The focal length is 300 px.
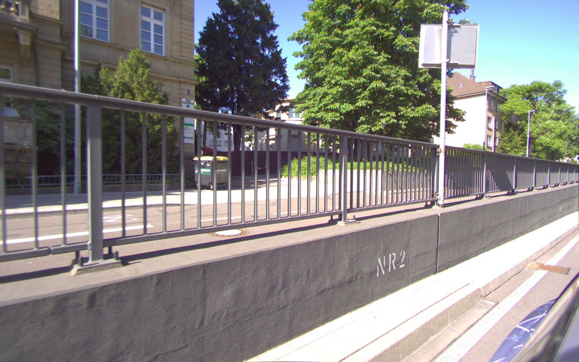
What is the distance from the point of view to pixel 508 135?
48.3 m

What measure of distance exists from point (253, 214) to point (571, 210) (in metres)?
13.3

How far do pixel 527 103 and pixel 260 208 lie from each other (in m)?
52.2

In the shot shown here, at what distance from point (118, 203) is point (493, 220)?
8449 millimetres

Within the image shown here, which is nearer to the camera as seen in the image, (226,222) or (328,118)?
(226,222)

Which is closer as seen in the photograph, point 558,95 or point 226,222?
point 226,222

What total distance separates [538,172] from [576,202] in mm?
5552

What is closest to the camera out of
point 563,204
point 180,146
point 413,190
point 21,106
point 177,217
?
point 413,190

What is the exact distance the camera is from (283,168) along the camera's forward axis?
2.79 meters

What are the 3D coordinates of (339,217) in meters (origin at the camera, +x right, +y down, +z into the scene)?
(1.27, 0.91, 7.07)

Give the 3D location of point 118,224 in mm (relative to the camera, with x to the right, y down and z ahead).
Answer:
(-3188, 867, 5707)

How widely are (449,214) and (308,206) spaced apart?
471cm

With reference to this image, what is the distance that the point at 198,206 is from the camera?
26.9ft

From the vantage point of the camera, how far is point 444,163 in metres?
4.83

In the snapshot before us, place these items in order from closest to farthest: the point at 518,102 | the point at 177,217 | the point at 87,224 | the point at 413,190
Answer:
the point at 413,190, the point at 87,224, the point at 177,217, the point at 518,102

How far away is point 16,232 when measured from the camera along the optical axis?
501 centimetres

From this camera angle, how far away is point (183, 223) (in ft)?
19.6

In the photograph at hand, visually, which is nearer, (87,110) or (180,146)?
(87,110)

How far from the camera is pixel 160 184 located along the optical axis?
11298 millimetres

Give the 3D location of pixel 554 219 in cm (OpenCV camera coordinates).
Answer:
(876, 130, 976)

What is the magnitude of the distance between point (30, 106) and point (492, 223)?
46.9ft

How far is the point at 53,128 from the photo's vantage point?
10.8 meters

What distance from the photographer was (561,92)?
43435 millimetres
